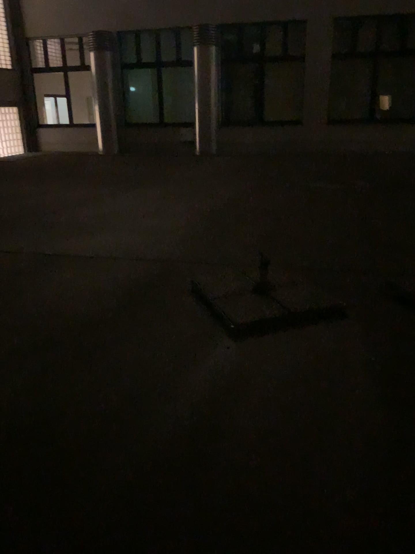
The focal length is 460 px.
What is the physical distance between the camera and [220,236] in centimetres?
498

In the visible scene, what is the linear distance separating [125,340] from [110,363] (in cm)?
27

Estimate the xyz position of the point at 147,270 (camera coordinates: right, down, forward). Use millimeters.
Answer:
(-526, -4, 4051)

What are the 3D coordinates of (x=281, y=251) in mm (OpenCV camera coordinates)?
(720, -192, 4445)

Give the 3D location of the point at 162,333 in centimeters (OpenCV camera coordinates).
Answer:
(-29, 41, 299)

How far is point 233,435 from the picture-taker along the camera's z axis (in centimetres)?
208

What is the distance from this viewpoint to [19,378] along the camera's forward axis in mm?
2555

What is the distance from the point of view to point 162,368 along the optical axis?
262cm

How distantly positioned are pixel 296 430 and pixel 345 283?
1.84 meters

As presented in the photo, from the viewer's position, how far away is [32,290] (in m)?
3.71

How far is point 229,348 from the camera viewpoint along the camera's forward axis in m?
2.80

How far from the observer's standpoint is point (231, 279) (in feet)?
11.8

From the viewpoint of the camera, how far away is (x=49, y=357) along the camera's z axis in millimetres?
2756

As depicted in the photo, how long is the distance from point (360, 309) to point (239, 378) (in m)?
1.22

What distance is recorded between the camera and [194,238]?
4926mm

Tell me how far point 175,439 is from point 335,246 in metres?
3.05
